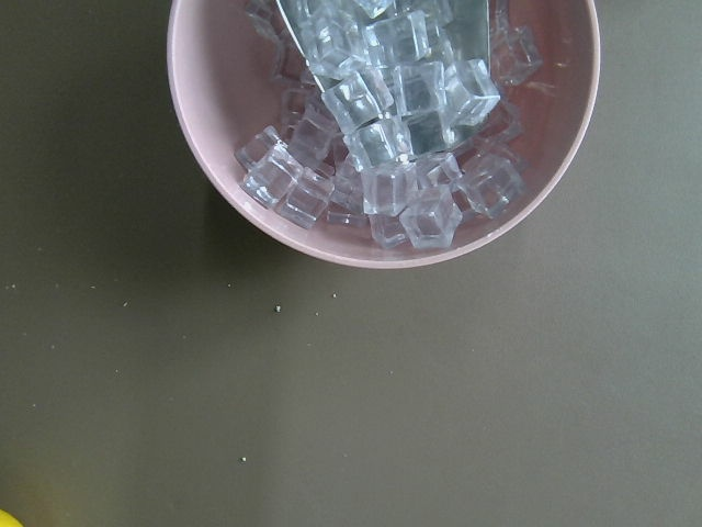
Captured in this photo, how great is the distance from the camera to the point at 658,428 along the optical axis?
1.103 feet

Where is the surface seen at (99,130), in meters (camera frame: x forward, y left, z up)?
(0.332, 0.166, 0.086)

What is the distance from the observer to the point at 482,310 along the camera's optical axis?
0.336 meters

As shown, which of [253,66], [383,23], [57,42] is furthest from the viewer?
[57,42]

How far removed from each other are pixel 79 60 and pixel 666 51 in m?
0.387

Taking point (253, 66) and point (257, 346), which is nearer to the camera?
point (253, 66)

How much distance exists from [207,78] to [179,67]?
2.6 cm

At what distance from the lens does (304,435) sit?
1.099 ft

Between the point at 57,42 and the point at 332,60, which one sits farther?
the point at 57,42

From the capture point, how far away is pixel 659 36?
0.334m

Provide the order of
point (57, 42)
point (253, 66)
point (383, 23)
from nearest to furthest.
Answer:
1. point (383, 23)
2. point (253, 66)
3. point (57, 42)

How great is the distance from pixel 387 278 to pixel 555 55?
16.1cm

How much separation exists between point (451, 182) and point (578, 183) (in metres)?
0.122

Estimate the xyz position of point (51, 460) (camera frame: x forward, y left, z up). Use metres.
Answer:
(0.332, 0.198, -0.131)

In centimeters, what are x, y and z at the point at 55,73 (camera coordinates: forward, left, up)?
(33.1, 19.5, 12.4)

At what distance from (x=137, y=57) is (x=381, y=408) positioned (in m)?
0.281

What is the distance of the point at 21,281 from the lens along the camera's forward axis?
33.1cm

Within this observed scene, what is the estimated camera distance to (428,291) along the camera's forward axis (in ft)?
1.100

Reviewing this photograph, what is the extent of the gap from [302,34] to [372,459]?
25.9 cm

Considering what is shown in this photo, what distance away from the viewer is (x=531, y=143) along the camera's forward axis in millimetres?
278

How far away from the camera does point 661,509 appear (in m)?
0.336

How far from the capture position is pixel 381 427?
33.5 centimetres

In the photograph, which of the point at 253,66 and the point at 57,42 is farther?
the point at 57,42
